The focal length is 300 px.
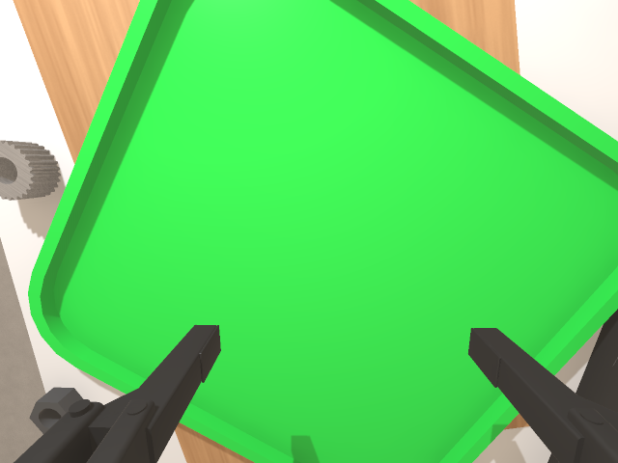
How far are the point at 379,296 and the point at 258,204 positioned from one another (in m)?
0.09

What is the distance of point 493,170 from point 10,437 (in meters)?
2.10

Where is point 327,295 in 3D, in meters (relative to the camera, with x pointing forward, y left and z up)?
(0.181, -0.011, -0.038)

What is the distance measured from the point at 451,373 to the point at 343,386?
2.66 inches

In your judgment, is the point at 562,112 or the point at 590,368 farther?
the point at 590,368

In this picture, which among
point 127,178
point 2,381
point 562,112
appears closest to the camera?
point 562,112

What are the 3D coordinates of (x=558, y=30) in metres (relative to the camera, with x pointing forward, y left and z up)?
(0.148, -0.122, 0.098)

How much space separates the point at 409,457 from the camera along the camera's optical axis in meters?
0.20

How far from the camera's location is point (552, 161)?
0.517 feet

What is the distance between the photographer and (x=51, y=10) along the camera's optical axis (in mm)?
158

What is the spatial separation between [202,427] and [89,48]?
232 mm

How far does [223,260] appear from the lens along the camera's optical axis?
179 mm

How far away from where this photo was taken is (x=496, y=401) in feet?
0.62

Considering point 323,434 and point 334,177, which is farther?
point 323,434

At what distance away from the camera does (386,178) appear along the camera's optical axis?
16.4 centimetres

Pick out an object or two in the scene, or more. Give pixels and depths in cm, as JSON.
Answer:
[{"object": "nut", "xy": [56, 402], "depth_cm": 19.6}, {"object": "gear", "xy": [30, 171], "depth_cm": 16.0}, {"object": "tray", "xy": [327, 227], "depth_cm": 17.2}]

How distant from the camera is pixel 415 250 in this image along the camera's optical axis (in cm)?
17.2

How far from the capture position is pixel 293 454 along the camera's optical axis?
8.17 inches
